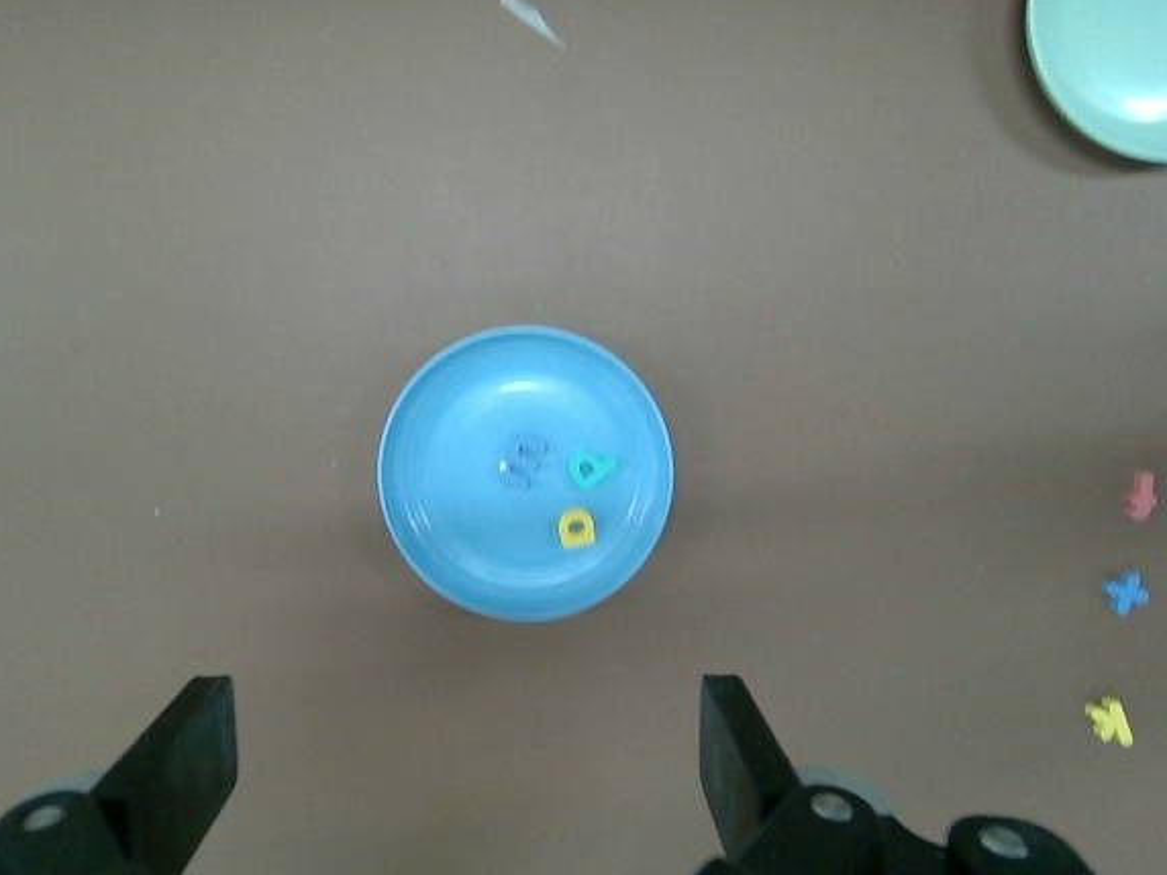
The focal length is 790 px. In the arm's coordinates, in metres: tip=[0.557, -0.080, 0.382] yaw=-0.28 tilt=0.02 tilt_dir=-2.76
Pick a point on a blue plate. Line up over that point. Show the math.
Blue plate: pixel (525, 427)
Going straight down, the gripper lands at: (513, 430)
Error right in the picture: about 0.008 m
Error up in the picture: about 0.002 m
Picture right, in the arm's axes = (cos(yaw), sin(yaw)) = (cos(-0.28), sin(-0.28)) = (0.961, -0.276)
Picture up, in the arm's axes = (-sin(yaw), cos(yaw)) = (0.276, 0.961)
Move = error right * picture right + error up * picture up = 0.008 * (0.961, -0.276) + 0.002 * (0.276, 0.961) = (0.008, 0.000) m
Target = tip + move = (0.557, -0.080) + (0.008, 0.000) = (0.565, -0.080) m
Distance to move = sqrt(0.008^2 + 0.000^2) = 0.008 m
Lined up already (within 0.02 m)? 0.008 < 0.02, so yes
